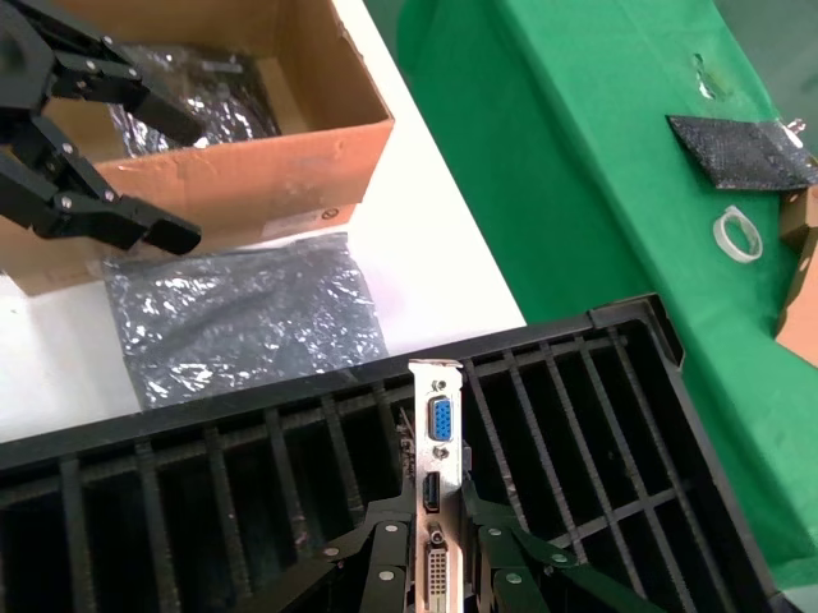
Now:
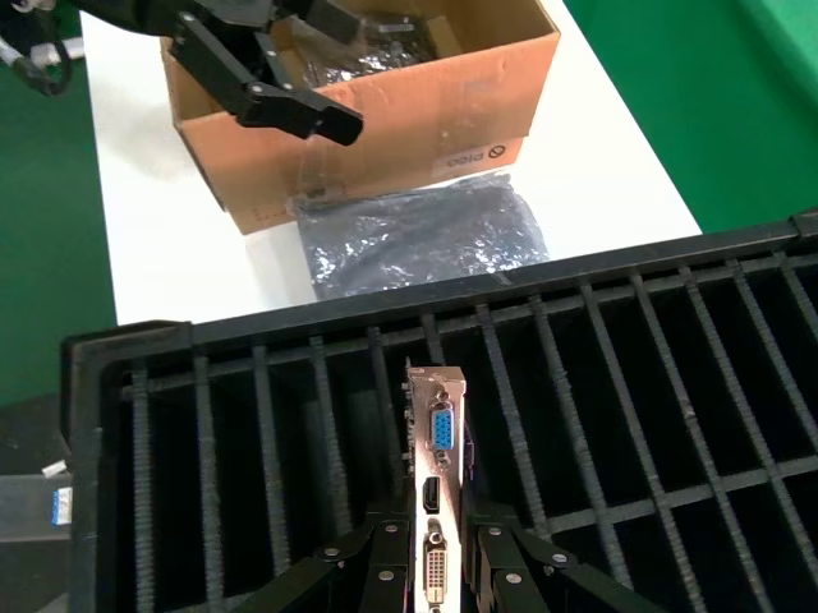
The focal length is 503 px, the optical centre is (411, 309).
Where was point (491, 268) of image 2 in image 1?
[326, 336]
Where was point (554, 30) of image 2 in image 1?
[388, 116]
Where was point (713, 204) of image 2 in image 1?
[520, 251]
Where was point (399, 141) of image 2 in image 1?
[228, 206]
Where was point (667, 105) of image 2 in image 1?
[483, 157]
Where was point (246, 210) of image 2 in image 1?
[34, 273]
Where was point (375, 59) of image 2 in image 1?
[198, 100]
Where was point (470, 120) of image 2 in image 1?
[306, 189]
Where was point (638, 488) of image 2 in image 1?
hidden
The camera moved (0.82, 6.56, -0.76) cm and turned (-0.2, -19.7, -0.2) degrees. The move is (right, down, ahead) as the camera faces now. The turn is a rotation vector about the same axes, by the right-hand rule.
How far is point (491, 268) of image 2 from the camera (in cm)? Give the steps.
Match in image 1: (326, 336)
Lens distortion: small
With the camera's turn undone = (326, 336) rotated by (0.2, 19.7, 0.2) degrees = (501, 334)
Shift in y = 334 - 268 = 66 px
Pixels from centre = 334 - 309 = 25 px
Depth = (focal length · move down - pixels from centre · move ahead) / shift = (503 · 6.56 - 25 · (-0.76)) / 66 = (3299.68 - (-19)) / 66 = 3318.68 / 66 = 50.3 cm
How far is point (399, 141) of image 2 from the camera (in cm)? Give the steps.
Match in image 1: (228, 206)
Lens distortion: small
With the camera's turn undone = (228, 206) rotated by (0.2, 19.7, 0.2) degrees = (409, 210)
Shift in y = 210 - 141 = 69 px
Pixels from centre = 210 - 309 = -99 px
Depth = (focal length · move down - pixels from centre · move ahead) / shift = (503 · 6.56 - (-99) · (-0.76)) / 69 = (3299.68 - 75.24) / 69 = 3224.44 / 69 = 46.7 cm
